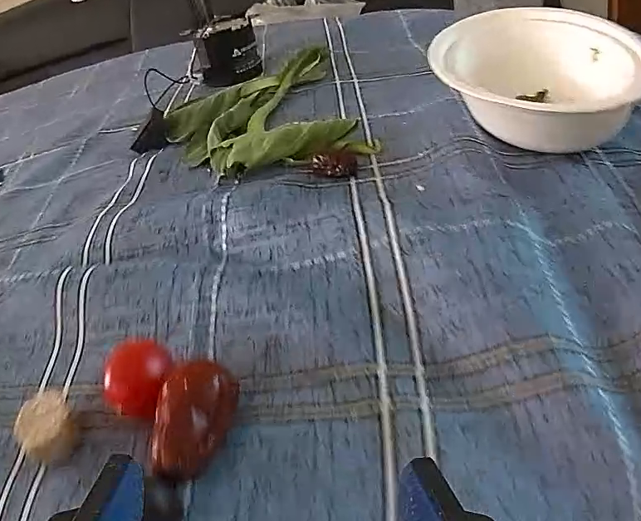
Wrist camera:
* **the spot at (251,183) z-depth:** 0.300 meters
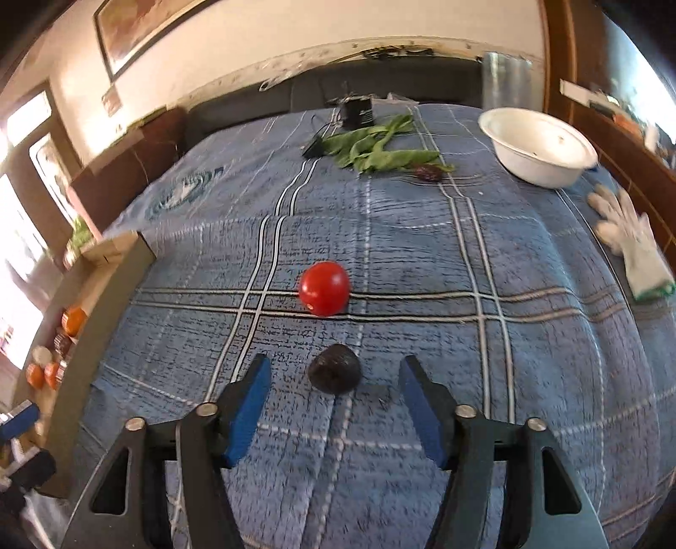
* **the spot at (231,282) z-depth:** 0.192 meters
